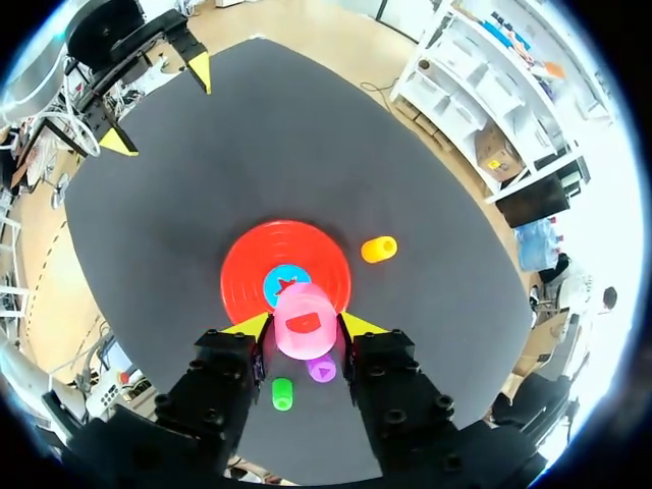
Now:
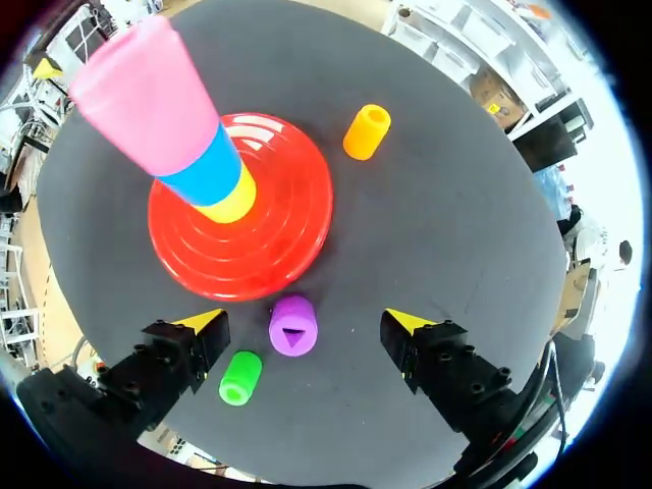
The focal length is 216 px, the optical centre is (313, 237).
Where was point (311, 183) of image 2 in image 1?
[341, 286]
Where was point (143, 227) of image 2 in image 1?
[210, 291]
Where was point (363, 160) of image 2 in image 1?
[375, 263]
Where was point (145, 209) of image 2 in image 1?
[212, 277]
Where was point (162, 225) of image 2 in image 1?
[237, 300]
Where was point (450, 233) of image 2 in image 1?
[423, 312]
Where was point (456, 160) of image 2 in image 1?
[439, 258]
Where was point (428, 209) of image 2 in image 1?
[410, 297]
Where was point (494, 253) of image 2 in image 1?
[456, 323]
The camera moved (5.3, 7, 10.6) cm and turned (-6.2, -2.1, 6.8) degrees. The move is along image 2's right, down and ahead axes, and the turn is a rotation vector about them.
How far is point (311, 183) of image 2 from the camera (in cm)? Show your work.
In image 1: (341, 286)
Lens distortion: small
Without the rotation = (341, 286) rotated by (6.2, 2.1, -6.8) degrees = (353, 258)
Parallax in y = 258 - 183 = 75 px
Pixels from centre = 258 - 237 = 21 px
Depth = (focal length × move down - pixels from centre × move ahead) / parallax = (216 × 7 - 21 × 10.6) / 75 = (1512 - 222.6) / 75 = 1289.4 / 75 = 17.2 cm
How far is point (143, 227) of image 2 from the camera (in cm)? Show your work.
In image 1: (210, 291)
Lens distortion: too large to triangulate
Estimated depth ≈ 17.1 cm
